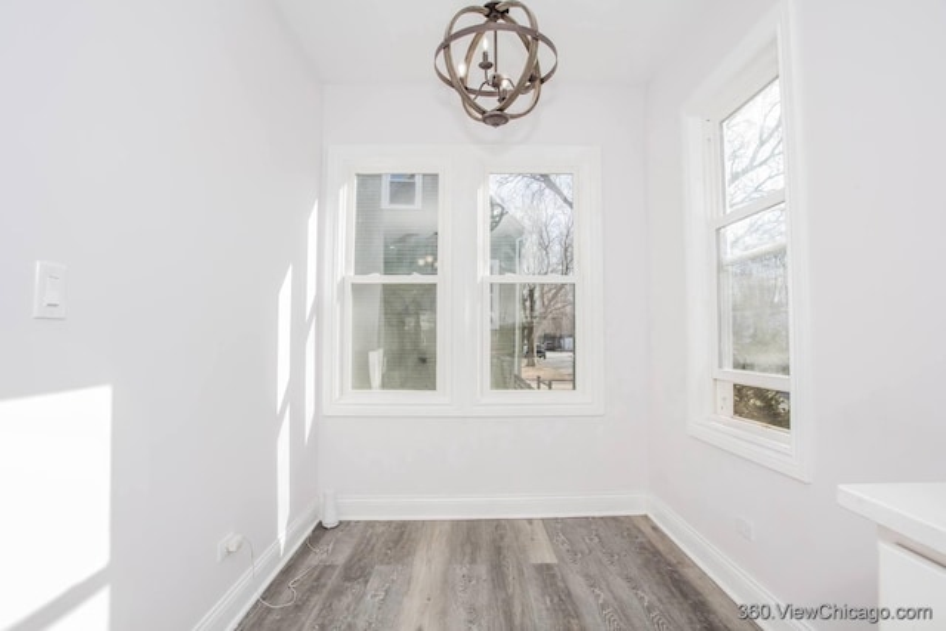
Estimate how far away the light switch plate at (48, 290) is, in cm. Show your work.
Edges: (49, 261), (48, 319)
True span ≈ 13.8 cm
Span in the image = √((49 − 48)² + (319 − 261)²) = 58 px
Focal length ≈ 430 px
Distance from the camera = focal length × true span / span in the image = 430 × 13.8 / 58 = 102.3 cm
